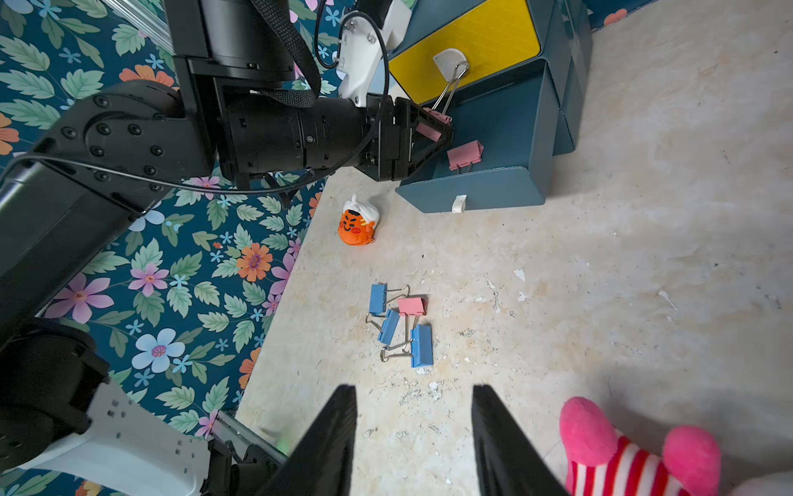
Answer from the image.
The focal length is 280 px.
Operator: A guess about which side of the pink plush toy the pink clip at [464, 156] is on turned out correct. Which side was guessed, left or right?
Robot: left
Operator: Suppose the image is rotated so its right edge becomes the top edge. Would the pink plush toy be above or below the pink clip?
Robot: above
Operator: Rotate this image 180 degrees: would the pink clip then appear higher than the pink plush toy?
Robot: no
Operator: Suppose the image is mirrored top-to-bottom; is the pink plush toy then positioned lower in it than the pink clip?
Robot: no
Operator: If the pink clip were moved to exactly where the pink plush toy is, would it look bigger in the photo?
Robot: yes
